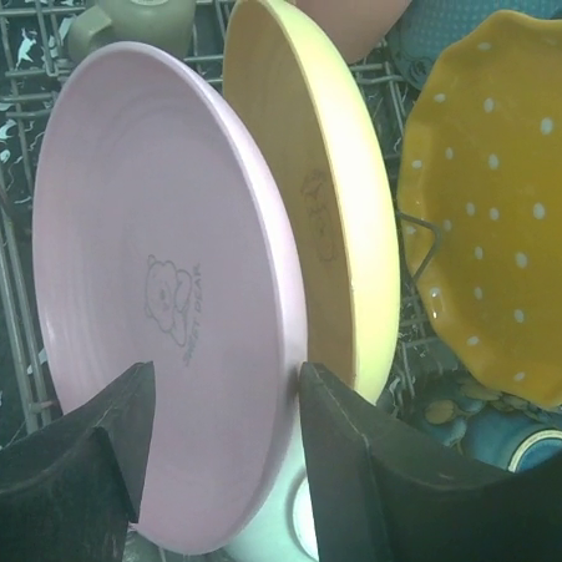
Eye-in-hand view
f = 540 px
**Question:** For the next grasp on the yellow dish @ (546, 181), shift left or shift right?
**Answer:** right

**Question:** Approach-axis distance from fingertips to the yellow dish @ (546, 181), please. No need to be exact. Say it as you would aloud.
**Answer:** thirteen centimetres

